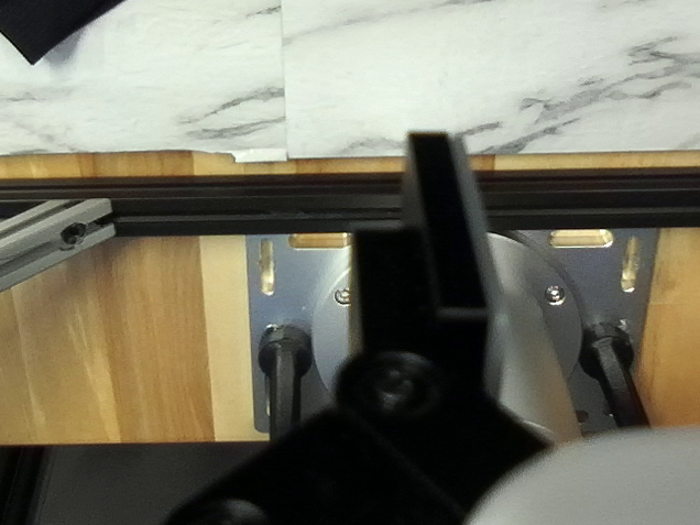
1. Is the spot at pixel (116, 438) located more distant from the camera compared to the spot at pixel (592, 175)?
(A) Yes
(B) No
A
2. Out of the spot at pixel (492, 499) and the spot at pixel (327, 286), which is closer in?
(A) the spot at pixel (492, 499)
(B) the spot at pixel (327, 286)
A
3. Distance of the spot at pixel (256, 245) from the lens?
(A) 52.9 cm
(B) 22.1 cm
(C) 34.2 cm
A
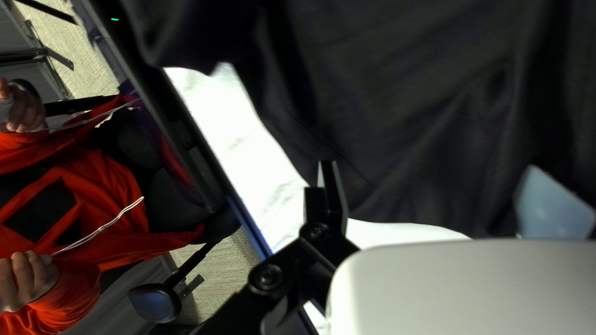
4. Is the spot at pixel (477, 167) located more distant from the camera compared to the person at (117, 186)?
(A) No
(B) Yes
A
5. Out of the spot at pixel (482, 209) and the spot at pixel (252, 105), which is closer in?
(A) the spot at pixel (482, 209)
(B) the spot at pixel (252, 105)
A
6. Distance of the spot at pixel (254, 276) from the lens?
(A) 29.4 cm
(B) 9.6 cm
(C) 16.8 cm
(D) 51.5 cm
B
